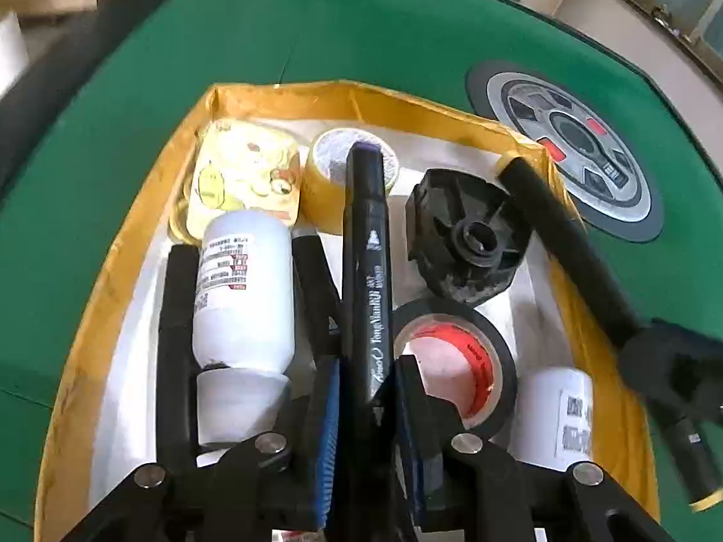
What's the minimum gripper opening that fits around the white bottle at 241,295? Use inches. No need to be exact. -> 1 in
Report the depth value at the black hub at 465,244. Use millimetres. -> 156 mm
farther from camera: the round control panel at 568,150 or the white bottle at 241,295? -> the round control panel
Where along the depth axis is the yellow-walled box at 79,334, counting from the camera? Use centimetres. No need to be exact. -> 9 cm
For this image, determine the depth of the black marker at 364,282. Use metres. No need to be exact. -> 0.12 m
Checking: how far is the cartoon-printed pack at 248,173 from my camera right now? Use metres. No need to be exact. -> 0.15 m
